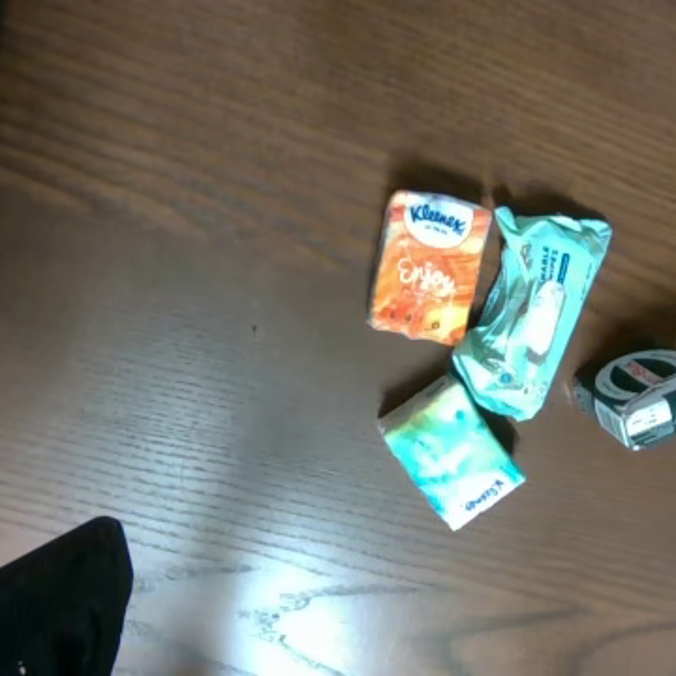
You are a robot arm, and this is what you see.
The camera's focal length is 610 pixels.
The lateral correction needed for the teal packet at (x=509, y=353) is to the right.
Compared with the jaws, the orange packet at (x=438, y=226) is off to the right.
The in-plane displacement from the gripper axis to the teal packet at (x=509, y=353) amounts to 4.9 cm right and 7.9 cm down.
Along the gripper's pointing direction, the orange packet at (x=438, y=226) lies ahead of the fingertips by 23.6 cm.
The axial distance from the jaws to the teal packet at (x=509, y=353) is 22.1 cm.
